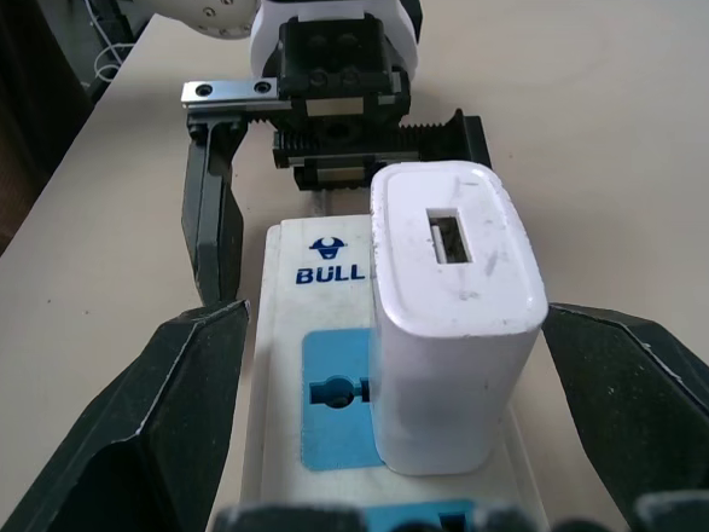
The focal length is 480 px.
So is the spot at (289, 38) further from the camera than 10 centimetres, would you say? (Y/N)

Y.

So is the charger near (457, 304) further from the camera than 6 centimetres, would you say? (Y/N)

Y.

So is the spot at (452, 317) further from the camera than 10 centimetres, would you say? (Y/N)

N.

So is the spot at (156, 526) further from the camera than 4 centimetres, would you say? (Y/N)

Y.

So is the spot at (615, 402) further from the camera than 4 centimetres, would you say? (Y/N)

Y.

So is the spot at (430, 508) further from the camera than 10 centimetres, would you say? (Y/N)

N.

